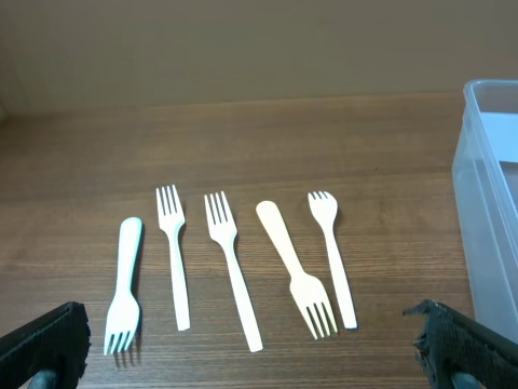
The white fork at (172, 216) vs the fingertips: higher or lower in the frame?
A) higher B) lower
A
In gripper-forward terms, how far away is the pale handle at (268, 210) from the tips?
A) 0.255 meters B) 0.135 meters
A
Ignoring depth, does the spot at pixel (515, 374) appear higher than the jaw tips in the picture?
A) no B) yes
A
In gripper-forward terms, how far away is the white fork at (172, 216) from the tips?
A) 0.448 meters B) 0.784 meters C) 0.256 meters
C
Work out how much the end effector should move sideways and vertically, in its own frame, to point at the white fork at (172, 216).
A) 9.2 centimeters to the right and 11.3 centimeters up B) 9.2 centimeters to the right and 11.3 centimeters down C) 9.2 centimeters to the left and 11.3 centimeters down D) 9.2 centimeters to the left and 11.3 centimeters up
C
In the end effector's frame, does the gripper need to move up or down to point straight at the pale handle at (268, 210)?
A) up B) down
B
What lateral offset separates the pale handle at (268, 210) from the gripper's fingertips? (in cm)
1.1 centimeters to the right
